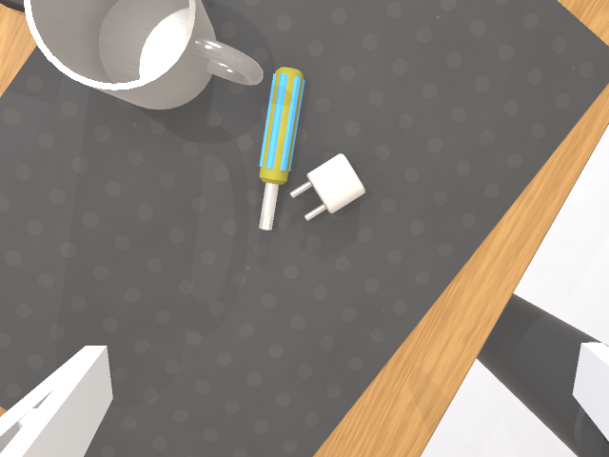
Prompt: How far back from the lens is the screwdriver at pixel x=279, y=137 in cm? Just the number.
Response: 35.4

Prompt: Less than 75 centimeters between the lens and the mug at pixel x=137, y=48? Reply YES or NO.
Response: YES.

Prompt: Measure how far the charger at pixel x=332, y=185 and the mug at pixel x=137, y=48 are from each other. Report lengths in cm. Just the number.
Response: 16.1

